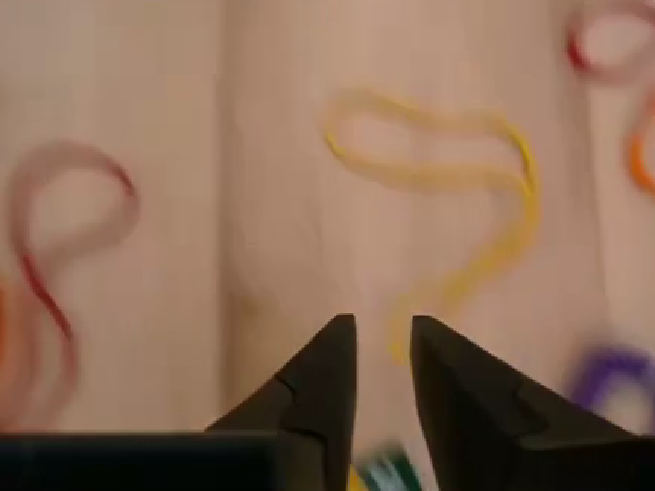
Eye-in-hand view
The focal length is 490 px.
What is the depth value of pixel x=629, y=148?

19.1 cm

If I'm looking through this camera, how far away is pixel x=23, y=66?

16.4 cm

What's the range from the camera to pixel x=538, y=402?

6.5 cm

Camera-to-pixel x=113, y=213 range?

16.2 cm

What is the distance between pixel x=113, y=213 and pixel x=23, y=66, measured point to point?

5.7 cm

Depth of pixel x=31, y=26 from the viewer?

16.6 cm

